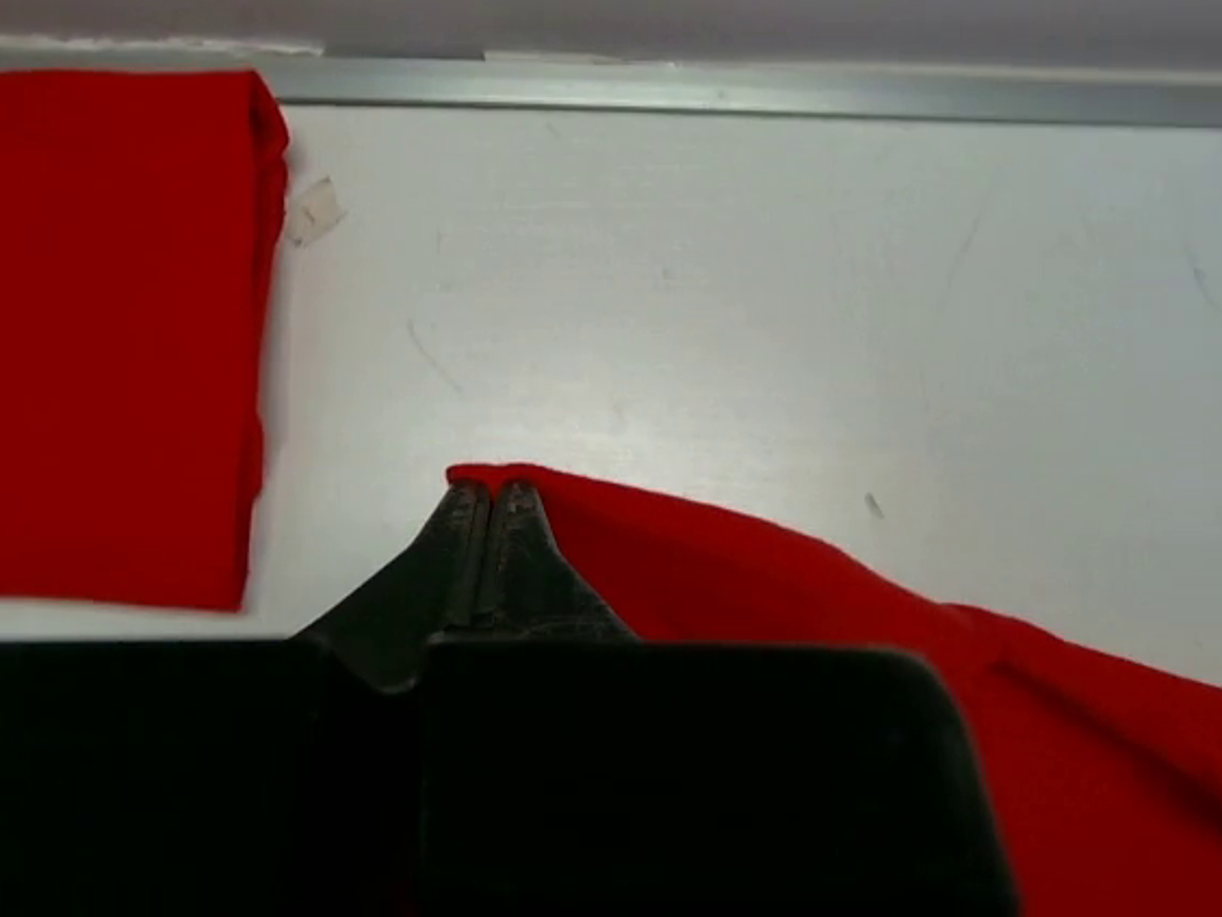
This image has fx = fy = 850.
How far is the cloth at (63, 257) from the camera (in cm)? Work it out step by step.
Real size ≈ 20.8 cm
Opposite edges: (54, 597), (69, 72)
Size in the image = √((69 - 54)² + (597 - 72)²) = 525 px
Depth = focal length · real size / size in the image = 850 · 20.8 / 525 = 33.7 cm
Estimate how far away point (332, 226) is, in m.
0.367
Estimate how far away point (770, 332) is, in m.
0.355
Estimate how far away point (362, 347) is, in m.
0.358
